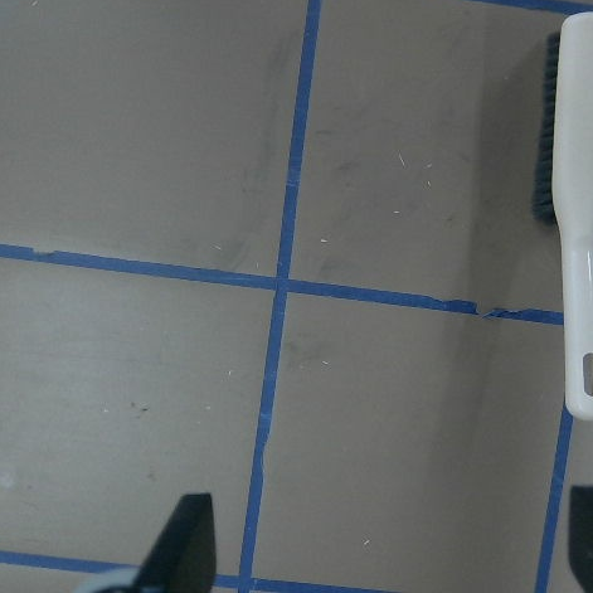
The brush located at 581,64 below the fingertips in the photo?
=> No.
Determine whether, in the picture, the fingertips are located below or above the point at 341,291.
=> The fingertips appear below the point at 341,291 in the picture.
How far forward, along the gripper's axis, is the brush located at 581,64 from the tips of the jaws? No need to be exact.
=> Approx. 10 inches.
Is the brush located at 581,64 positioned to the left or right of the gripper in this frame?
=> Right, I think.
